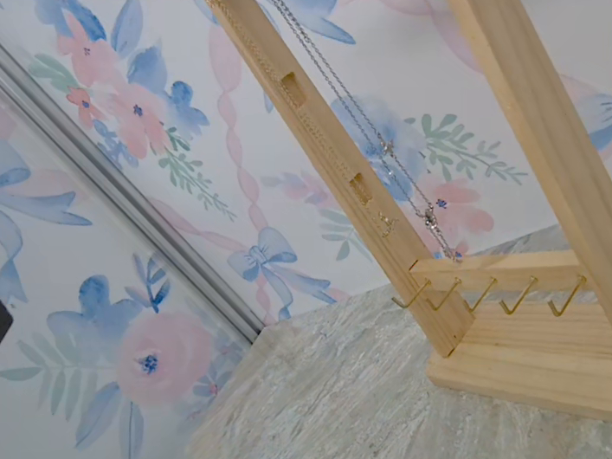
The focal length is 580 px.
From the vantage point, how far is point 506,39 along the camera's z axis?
27.2 centimetres

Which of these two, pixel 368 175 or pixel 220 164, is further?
pixel 220 164

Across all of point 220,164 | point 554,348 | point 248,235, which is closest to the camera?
point 554,348

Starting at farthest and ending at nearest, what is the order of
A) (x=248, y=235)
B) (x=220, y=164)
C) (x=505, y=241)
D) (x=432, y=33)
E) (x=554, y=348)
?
(x=248, y=235) → (x=220, y=164) → (x=505, y=241) → (x=432, y=33) → (x=554, y=348)

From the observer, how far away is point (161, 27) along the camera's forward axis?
73.0 cm

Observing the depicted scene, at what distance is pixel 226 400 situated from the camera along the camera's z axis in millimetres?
855

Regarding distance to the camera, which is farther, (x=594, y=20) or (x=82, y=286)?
(x=82, y=286)

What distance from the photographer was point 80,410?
0.853 metres

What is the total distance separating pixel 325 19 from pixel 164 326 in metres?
0.524

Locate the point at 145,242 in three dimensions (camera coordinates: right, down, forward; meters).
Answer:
(-0.222, 0.021, 0.960)

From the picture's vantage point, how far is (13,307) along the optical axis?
842 mm

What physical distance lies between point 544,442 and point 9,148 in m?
0.783

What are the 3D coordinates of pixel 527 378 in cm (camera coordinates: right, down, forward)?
(16.8, 10.6, 41.5)

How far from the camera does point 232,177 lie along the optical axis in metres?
0.822

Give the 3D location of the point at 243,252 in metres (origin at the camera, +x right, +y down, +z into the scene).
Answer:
(-0.080, 0.033, 0.908)

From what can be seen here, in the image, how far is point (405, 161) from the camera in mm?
658

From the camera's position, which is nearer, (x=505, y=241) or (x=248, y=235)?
(x=505, y=241)

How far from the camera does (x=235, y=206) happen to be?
852mm

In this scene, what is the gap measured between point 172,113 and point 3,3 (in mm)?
234

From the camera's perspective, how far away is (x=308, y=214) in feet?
2.582

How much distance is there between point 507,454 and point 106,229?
0.703 meters

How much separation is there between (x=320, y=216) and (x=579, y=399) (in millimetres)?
463

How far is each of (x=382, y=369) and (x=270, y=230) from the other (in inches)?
11.85
